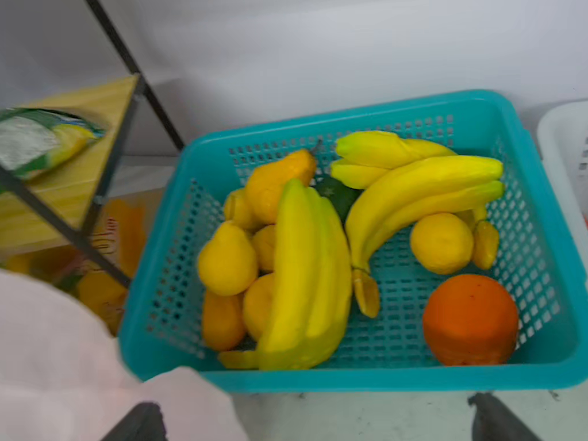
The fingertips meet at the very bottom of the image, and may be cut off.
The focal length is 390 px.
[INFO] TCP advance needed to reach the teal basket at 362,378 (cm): 11.7
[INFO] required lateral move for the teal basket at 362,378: right
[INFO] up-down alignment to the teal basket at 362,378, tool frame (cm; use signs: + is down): 12.8
